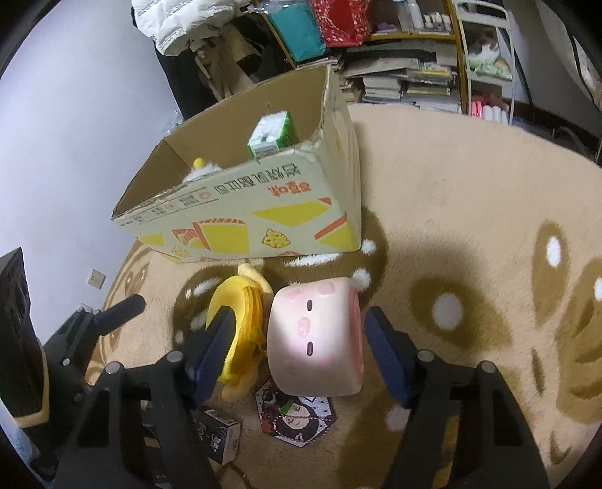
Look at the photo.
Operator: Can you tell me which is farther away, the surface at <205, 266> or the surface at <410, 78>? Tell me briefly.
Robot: the surface at <410, 78>
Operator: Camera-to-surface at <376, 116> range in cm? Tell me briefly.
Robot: Looks like 27.9 centimetres.
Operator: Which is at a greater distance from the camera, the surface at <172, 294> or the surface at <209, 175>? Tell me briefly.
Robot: the surface at <172, 294>
